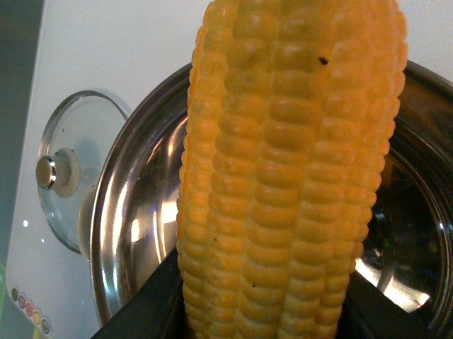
Leave the rightmost of the two items and take the other. Which one gets taken, the lid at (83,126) or the corn?
Answer: the lid
Camera's view: is leftward or rightward the way to push the corn so it ends up touching the lid?
Answer: leftward
